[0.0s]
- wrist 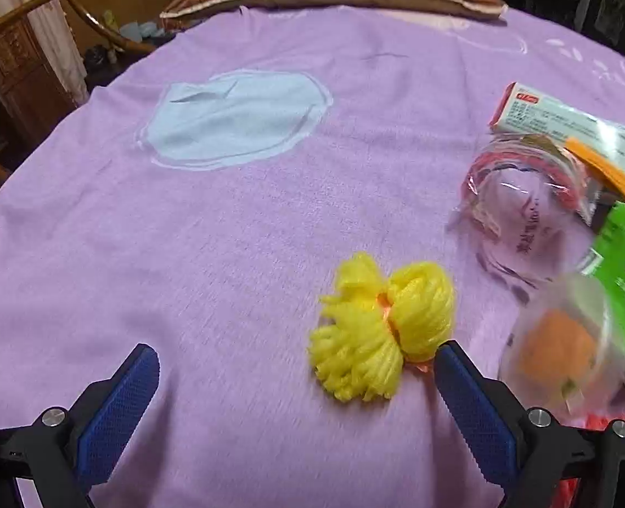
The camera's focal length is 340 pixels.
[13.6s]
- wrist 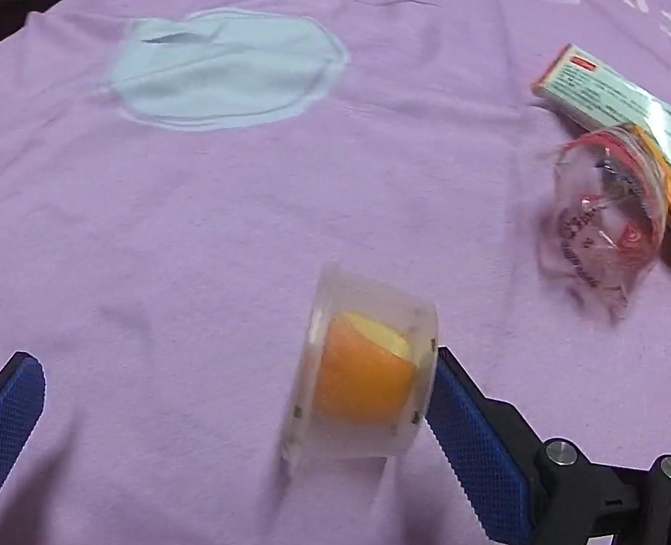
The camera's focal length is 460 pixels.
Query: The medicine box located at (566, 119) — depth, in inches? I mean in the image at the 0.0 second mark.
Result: 6.5 in
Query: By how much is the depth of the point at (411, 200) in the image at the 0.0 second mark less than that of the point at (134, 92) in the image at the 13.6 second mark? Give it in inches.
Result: 2.0 in
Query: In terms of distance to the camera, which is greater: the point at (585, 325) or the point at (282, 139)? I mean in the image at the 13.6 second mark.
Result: the point at (282, 139)
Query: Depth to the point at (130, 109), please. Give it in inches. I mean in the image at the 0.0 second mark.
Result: 10.0 in
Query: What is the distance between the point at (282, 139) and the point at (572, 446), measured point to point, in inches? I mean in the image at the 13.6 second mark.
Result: 7.3 in
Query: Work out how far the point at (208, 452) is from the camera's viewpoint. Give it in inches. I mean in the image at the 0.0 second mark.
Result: 4.2 in
